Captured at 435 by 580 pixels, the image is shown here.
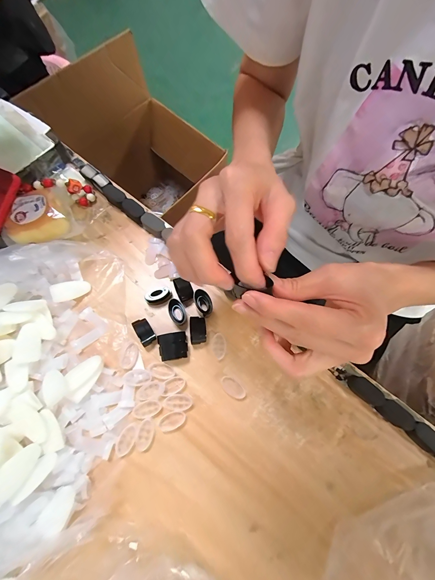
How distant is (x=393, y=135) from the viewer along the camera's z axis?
0.190 meters

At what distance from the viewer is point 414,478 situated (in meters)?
0.274

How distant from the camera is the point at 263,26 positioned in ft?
0.753

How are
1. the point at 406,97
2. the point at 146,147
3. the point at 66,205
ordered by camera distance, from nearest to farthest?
the point at 406,97 → the point at 66,205 → the point at 146,147

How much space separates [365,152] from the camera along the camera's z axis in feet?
0.690

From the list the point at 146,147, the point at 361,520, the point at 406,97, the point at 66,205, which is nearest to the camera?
the point at 406,97

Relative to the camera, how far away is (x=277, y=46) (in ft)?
0.800

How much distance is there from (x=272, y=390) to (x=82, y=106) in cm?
89.0

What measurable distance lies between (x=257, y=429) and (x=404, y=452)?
17.0 centimetres

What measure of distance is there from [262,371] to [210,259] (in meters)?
0.197

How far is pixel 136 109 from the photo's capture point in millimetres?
841

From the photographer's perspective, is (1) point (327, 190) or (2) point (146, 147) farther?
(2) point (146, 147)

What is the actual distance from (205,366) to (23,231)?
0.960 ft

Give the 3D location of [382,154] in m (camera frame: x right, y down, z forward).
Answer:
(0.133, -0.109, 0.201)

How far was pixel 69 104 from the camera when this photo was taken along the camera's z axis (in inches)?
26.99

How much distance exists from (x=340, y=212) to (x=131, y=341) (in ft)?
0.930

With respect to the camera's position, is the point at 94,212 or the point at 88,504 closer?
the point at 88,504

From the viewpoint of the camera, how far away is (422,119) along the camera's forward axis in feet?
0.579

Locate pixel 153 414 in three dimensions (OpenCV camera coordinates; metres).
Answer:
(-0.073, 0.143, 0.287)

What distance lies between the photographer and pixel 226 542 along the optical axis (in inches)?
9.97

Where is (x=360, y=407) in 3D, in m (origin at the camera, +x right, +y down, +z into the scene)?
(0.171, 0.140, 0.299)

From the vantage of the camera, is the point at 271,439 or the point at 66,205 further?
the point at 66,205

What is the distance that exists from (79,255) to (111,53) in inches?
27.70
